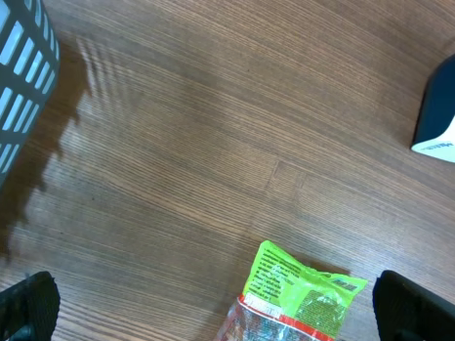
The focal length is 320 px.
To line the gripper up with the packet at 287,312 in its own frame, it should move 7.5 cm to the right and 20.6 cm down.
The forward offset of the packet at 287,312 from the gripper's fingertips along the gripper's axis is 16.9 cm.
